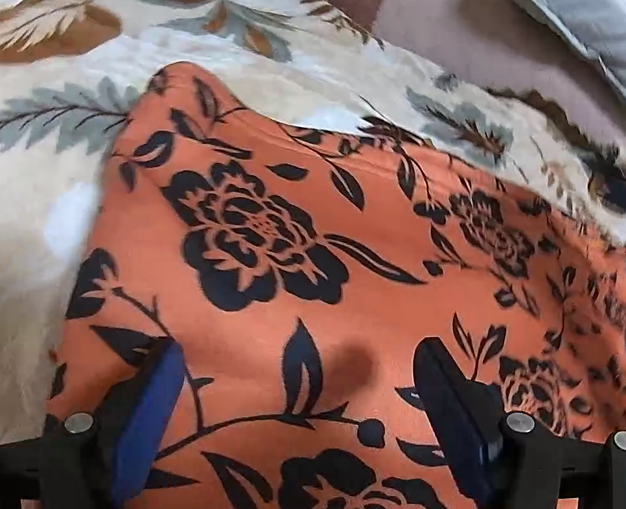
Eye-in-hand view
What's the depth to the point at column 106, row 6? -> ~25.1 cm
How far away from the viewer does the orange cloth @ column 330, row 312 sit? -> ~14.5 cm
Find the distance between the point at column 271, row 96 and the camera. -> ~26.2 cm
